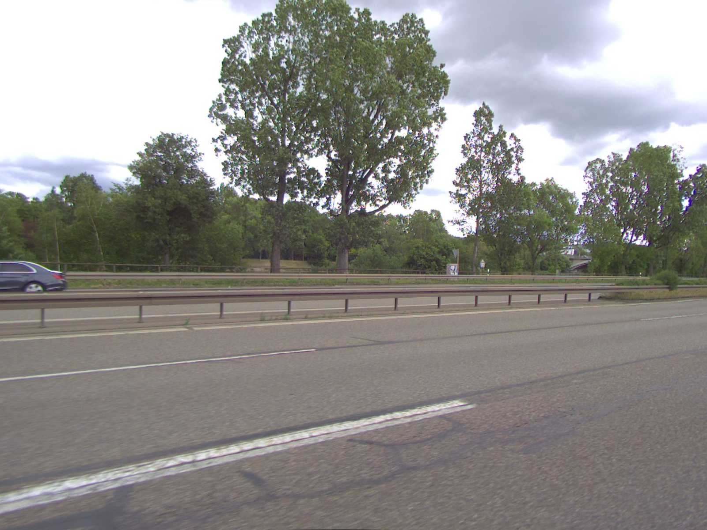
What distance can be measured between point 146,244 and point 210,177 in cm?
1063

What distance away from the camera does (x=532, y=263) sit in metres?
60.0

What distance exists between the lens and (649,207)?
6970 cm

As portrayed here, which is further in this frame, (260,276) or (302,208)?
(302,208)

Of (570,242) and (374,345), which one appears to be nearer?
(374,345)

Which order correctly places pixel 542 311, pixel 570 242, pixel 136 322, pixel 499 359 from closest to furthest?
pixel 499 359
pixel 136 322
pixel 542 311
pixel 570 242

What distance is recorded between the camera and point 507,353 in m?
7.48

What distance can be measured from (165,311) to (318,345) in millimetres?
6101

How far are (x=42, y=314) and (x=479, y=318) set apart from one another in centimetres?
1142

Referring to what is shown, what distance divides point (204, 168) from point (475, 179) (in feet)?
102

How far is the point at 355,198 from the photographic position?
3907 cm

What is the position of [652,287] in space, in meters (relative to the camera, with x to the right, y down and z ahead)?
(16.08, 1.18, 23.84)

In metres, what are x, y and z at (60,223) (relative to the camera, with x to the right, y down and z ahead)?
(-22.90, -3.15, 33.41)

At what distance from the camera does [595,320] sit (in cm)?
1281

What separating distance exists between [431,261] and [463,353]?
40391 mm

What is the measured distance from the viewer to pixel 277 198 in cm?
3717

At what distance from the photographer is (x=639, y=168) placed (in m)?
68.7

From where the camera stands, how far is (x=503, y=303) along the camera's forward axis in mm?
16900

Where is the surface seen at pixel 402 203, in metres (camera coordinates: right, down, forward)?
(4.85, -5.89, 43.67)

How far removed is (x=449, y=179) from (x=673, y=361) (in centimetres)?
4907

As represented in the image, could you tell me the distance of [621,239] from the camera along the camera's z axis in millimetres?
73421

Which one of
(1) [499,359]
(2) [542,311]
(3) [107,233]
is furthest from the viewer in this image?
(3) [107,233]

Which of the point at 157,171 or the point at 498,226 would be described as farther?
the point at 498,226
